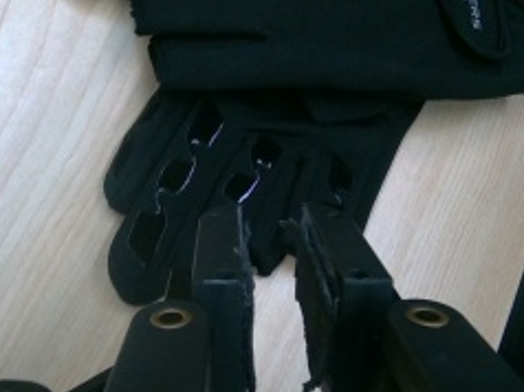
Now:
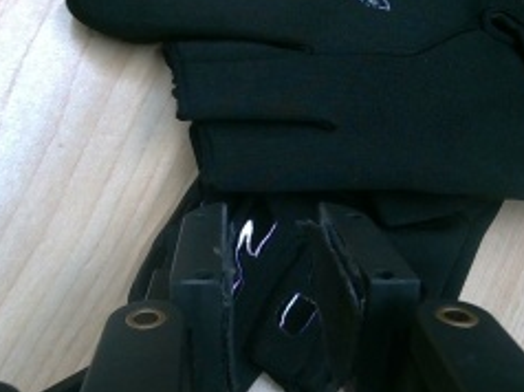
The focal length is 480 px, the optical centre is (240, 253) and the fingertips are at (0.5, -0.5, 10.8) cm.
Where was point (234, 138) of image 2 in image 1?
[183, 50]
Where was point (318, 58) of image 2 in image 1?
out of view
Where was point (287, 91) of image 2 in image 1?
[225, 9]
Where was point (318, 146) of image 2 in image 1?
[252, 53]
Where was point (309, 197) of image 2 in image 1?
[250, 100]
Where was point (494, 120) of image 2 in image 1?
[402, 29]
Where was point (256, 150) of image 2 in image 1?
[202, 57]
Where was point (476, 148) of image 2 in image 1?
[387, 52]
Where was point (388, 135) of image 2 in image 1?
[311, 42]
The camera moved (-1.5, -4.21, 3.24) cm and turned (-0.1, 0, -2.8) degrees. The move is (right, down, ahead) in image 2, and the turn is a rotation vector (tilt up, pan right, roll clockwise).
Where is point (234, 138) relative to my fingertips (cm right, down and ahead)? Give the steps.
Same point in image 1: (183, 50)
Lens distortion: small
Corrected for the turn = (183, 50) rotated by (0.1, 0, 2.8) degrees = (193, 46)
Disparity in y = 46 - 138 = -92 px
Pixels from centre = 46 - 253 = -207 px
Depth = (focal length * move down - pixels from centre * move ahead) / disparity = (480 * (-4.21) - (-207) * 3.24) / (-92) = (-2020.8 - (-670.68)) / (-92) = -1350.12 / (-92) = 14.7 cm
Right of the camera = (x - centre x) * depth / focal length = (234 - 240) * 14.7 / 480 = -0.2 cm
Down from the camera = (y - centre y) * depth / focal length = (138 - 253) * 14.7 / 480 = -3.5 cm
Offset = (right, down, depth) - fingertips = (-0.2, -3.5, 14.7) - (0.5, -0.5, 10.8) = (-0.7, -3.0, 3.9) cm
Between the fingers? no
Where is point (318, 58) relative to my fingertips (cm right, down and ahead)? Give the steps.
Same point in image 1: out of view, so can't triangulate
Depth by eye: about 14.7 cm
Right of the camera = (x - centre x) * depth / focal length = (318 - 240) * 14.7 / 480 = 2.4 cm
Down from the camera = (y - centre y) * depth / focal length = (58 - 253) * 14.7 / 480 = -6.0 cm
Offset = (right, down, depth) - fingertips = (2.4, -6.0, 14.7) - (0.5, -0.5, 10.8) = (1.9, -5.5, 3.9) cm
Between the fingers? no
